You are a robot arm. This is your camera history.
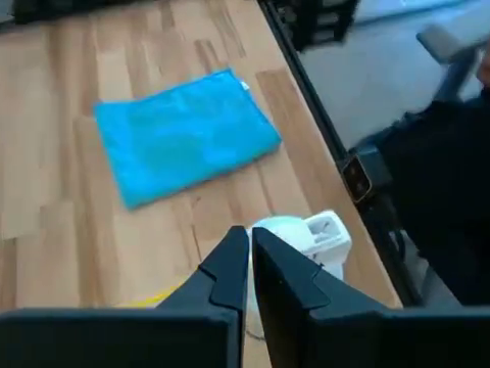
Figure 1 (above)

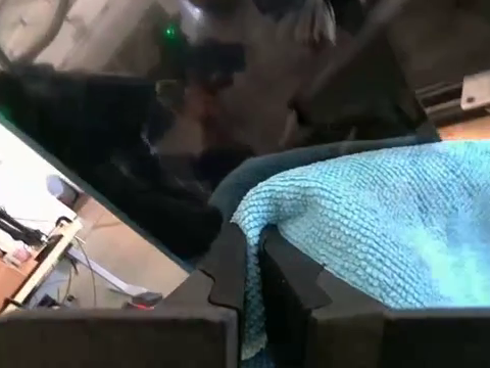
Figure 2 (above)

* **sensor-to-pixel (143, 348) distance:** 1.3 inches.
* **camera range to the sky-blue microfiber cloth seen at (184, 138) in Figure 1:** 16.4 inches.
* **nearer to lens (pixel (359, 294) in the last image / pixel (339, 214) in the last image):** Pixel (359, 294) in the last image.
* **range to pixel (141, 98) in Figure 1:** 18.1 inches.
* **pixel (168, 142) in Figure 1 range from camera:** 16.3 inches.
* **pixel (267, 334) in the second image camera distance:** 3.3 inches.
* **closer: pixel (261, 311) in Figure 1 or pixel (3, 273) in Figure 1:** Pixel (261, 311) in Figure 1.
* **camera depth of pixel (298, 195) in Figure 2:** 3.9 inches.
